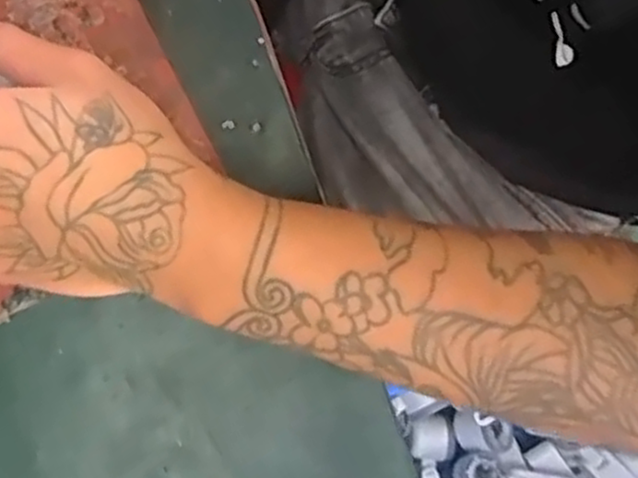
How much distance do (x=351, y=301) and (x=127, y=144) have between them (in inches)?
3.95

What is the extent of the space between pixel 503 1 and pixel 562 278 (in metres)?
0.176

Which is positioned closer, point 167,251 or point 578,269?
point 167,251

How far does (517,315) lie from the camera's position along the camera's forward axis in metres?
0.291

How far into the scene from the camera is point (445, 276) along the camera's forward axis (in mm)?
289

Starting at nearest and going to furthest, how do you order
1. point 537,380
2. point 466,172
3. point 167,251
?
point 167,251 < point 537,380 < point 466,172

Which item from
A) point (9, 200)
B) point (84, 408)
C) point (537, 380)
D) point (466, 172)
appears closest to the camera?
point (9, 200)

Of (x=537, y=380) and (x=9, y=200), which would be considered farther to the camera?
(x=537, y=380)

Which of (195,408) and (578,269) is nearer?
(578,269)

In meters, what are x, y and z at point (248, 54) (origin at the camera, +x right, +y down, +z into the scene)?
(-0.035, -0.093, 0.359)

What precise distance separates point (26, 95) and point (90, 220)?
51 millimetres

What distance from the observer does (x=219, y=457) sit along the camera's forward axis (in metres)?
0.353

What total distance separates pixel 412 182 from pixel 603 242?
0.654 feet

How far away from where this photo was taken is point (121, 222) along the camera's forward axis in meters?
0.258

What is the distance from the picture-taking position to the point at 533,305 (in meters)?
0.293

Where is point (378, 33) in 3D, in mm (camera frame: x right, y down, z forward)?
(40, -138, 490)

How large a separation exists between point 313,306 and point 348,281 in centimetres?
1.6

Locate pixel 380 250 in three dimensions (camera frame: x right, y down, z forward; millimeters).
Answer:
(22, 3, 286)

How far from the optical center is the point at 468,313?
0.288 metres

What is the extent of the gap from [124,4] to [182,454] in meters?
0.209

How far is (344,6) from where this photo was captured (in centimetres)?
49.0

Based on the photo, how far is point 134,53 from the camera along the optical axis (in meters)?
0.310

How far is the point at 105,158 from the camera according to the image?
0.251 metres
